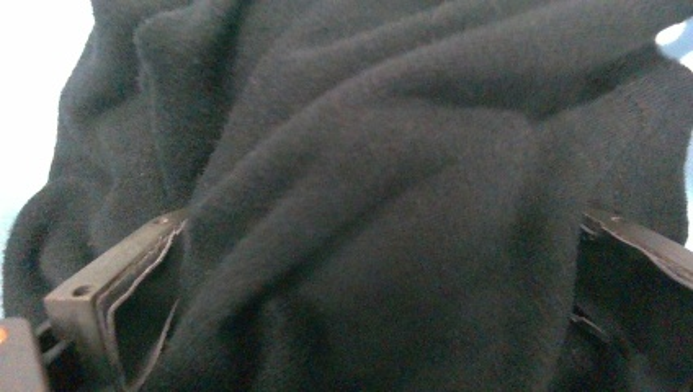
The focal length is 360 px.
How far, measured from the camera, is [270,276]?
6.7cm

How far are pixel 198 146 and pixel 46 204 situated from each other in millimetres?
57

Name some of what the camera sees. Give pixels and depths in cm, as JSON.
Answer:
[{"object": "black cloth", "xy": [368, 203], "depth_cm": 6.5}]

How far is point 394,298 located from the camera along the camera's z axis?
0.218 feet

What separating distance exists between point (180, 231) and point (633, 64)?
0.109 metres

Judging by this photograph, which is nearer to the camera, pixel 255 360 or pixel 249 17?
pixel 255 360

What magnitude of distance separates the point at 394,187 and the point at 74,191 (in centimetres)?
11.0

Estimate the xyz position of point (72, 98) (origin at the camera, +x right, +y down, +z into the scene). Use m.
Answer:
(-0.093, -0.033, 0.119)

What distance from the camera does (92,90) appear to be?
0.380ft

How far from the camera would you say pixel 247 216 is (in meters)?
0.071

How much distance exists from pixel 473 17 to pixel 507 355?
2.69 inches

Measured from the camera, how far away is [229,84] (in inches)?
3.71

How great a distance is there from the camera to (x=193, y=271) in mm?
75

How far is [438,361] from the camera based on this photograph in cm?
7.0

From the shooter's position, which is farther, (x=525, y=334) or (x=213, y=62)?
(x=213, y=62)

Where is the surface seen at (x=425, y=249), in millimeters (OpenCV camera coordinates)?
(14, 10, 65)

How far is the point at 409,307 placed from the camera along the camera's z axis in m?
0.067
